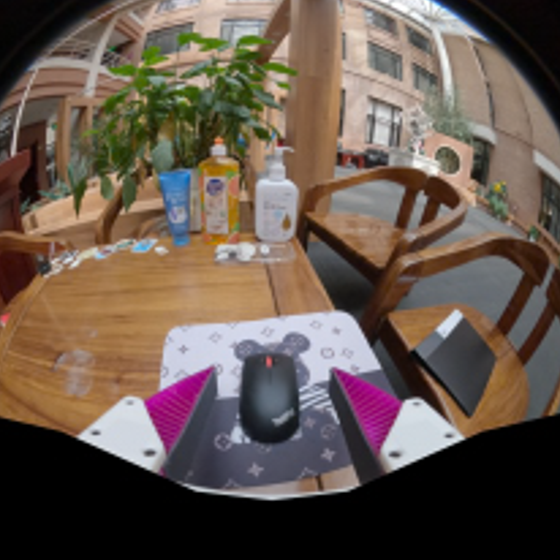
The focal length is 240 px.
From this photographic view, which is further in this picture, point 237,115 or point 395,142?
point 395,142

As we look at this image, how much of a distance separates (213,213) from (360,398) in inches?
16.87

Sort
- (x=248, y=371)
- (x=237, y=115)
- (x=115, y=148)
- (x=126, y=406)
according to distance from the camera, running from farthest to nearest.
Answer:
(x=115, y=148), (x=237, y=115), (x=248, y=371), (x=126, y=406)

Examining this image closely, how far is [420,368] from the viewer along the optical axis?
442 mm

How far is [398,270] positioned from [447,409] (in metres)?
0.362

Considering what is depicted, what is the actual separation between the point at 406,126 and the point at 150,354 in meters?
8.566

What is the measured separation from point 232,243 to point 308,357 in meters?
0.311

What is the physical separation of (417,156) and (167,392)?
227.87 inches

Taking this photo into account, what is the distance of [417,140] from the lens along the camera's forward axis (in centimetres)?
424.4

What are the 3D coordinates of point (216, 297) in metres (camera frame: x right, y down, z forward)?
(-0.096, 0.026, 0.350)

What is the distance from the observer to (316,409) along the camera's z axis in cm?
21.0

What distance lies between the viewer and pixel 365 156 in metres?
5.771

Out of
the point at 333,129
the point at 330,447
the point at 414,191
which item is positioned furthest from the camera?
the point at 333,129

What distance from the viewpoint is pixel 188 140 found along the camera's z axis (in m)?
0.763

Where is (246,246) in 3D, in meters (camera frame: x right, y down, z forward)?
(-0.067, -0.068, 0.466)

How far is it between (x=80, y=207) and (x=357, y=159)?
22.257 feet

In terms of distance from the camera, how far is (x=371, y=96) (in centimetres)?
517.1

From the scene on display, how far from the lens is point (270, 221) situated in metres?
0.483

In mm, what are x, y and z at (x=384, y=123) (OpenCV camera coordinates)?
(3363, -4968, 5754)

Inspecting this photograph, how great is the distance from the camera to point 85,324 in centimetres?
26.7

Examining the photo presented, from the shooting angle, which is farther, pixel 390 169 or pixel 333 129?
pixel 333 129

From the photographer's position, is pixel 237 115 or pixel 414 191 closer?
pixel 237 115

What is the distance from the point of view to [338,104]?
1196mm
